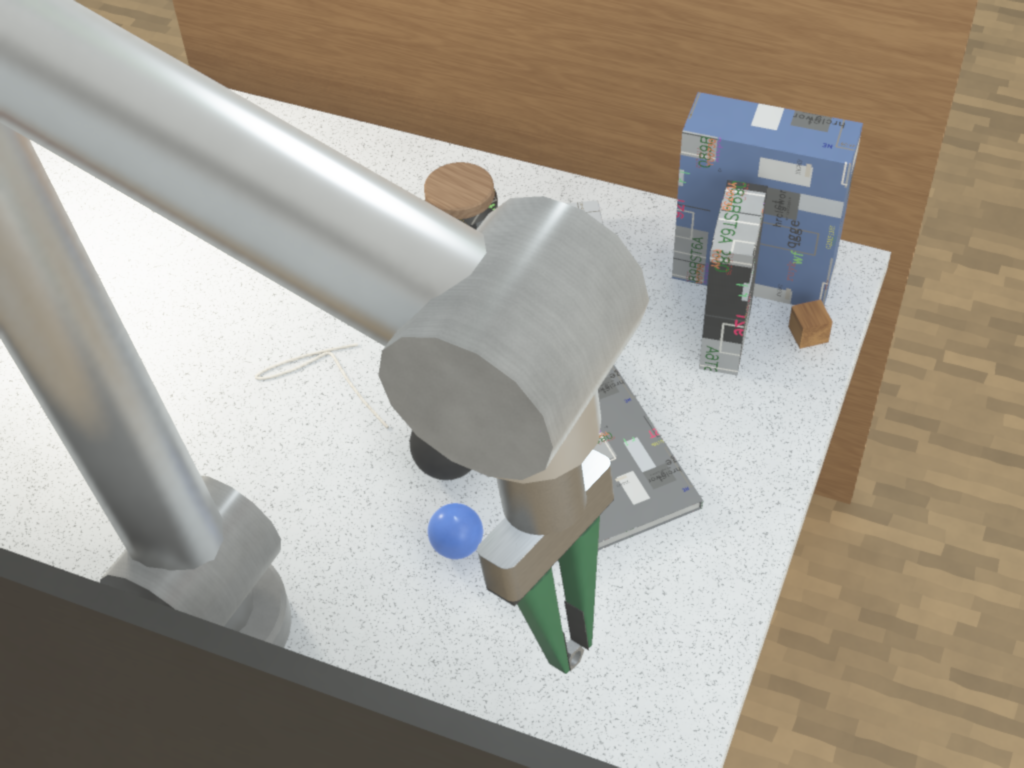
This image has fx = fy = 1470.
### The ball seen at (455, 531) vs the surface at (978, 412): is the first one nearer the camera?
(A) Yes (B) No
A

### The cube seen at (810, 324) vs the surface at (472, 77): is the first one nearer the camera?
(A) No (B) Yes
B

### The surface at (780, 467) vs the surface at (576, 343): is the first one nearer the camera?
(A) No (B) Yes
A

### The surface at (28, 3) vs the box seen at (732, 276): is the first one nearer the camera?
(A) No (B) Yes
B

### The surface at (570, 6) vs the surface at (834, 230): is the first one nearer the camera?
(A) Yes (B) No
B

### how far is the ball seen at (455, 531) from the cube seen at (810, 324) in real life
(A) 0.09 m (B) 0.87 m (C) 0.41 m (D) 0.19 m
C

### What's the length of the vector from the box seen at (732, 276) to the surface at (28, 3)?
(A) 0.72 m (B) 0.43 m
A

